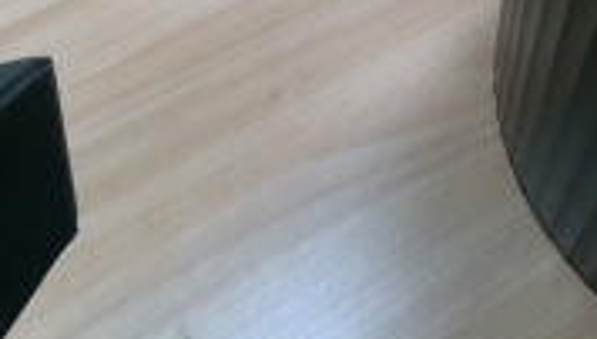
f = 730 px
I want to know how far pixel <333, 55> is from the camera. ~24.1 cm.
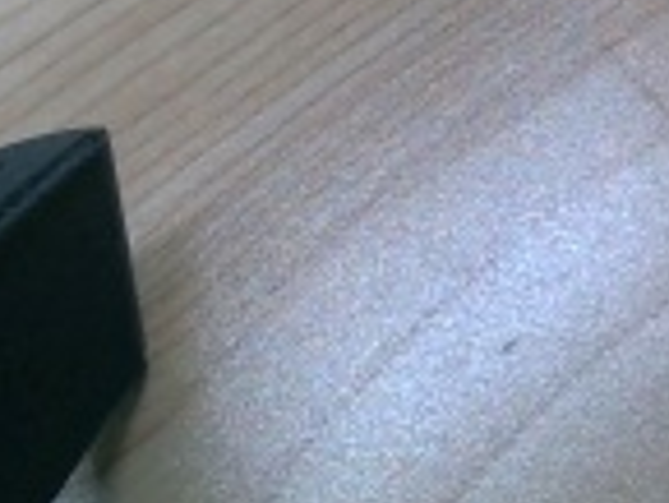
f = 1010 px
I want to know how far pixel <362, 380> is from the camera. ~9.7 cm.
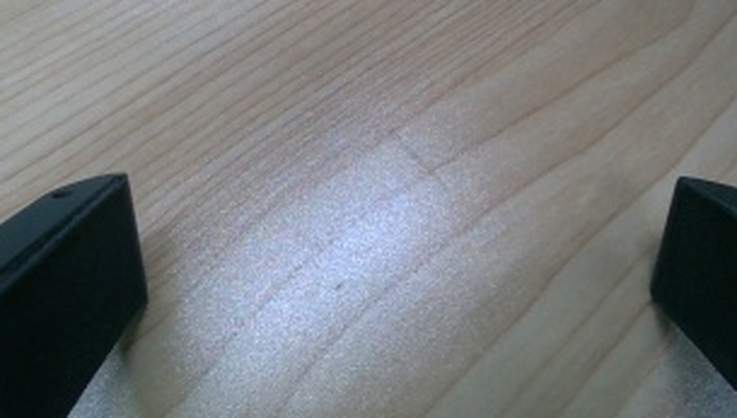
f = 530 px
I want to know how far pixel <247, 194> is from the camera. ~10.3 cm.
